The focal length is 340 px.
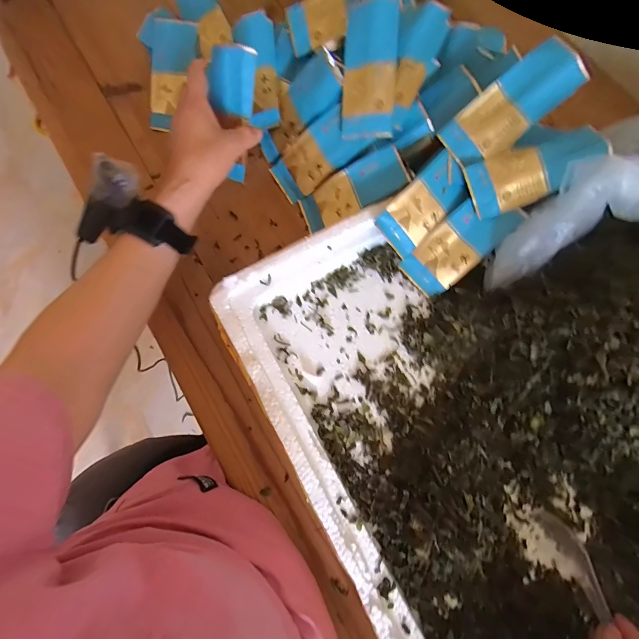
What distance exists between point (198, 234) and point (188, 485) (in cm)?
27.7

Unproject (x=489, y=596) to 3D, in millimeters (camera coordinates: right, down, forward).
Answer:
(150, 246, 298)

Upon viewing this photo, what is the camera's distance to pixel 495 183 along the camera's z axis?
1.117 ft

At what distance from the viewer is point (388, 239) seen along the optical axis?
37.2cm

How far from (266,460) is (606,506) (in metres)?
0.33

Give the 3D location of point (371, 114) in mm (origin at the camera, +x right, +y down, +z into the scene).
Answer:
(57, -223, 367)

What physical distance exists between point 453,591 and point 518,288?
282 mm

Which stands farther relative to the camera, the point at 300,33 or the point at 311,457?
the point at 300,33

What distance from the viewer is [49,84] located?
44.3 centimetres

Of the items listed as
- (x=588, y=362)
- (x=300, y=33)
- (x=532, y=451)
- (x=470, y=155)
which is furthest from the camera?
(x=300, y=33)

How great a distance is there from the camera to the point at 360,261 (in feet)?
1.26

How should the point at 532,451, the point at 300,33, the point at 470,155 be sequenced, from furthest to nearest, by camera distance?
the point at 300,33 > the point at 470,155 > the point at 532,451

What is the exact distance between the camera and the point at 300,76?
1.285 ft

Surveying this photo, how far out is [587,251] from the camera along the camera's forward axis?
333 millimetres

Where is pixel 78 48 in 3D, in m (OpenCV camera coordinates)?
(-0.338, -0.380, 0.472)

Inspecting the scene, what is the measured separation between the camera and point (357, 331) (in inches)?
14.35

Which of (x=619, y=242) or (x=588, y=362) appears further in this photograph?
(x=619, y=242)

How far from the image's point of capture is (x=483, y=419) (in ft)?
1.06

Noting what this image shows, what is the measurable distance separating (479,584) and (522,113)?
0.44 m

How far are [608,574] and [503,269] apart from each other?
30.5 cm

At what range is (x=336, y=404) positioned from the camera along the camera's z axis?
0.34 meters

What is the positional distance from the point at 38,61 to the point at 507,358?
0.69 meters
